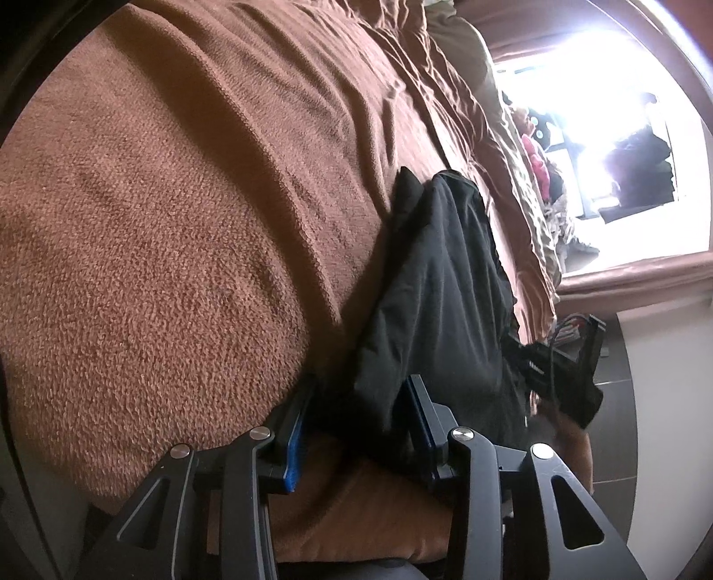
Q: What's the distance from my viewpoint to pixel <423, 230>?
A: 18.2 cm
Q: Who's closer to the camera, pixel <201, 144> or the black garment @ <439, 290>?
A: pixel <201, 144>
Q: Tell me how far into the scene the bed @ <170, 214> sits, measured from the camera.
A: 7.1 cm
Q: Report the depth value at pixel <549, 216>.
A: 139.4 cm
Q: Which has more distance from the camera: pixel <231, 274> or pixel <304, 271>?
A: pixel <304, 271>
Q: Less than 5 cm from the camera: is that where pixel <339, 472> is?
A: no
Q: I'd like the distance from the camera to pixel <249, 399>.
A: 8.8 cm
